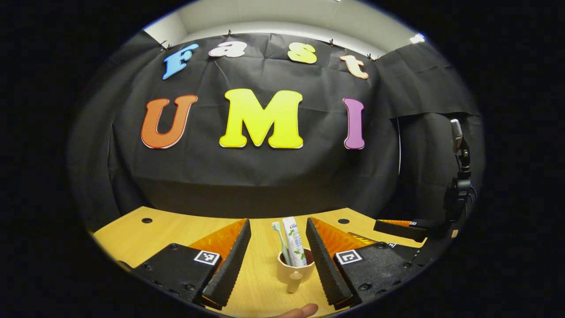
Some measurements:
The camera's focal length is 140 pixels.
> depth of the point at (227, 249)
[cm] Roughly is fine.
8
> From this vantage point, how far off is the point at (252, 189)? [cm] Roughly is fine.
52
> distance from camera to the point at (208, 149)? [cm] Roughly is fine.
48
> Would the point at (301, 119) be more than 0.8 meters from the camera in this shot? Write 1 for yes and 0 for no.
0
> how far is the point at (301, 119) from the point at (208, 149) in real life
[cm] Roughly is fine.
40
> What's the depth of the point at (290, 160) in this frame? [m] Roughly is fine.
0.56
